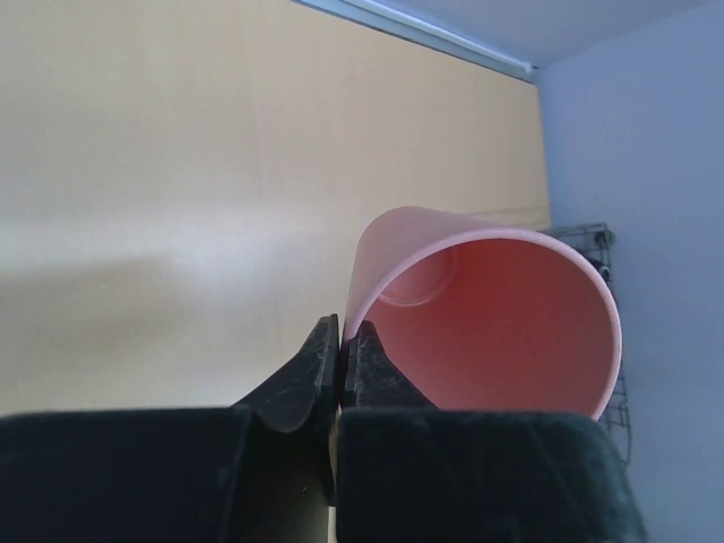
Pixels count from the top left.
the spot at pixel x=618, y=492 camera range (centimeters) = 3
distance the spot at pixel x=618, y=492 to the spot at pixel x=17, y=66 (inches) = 16
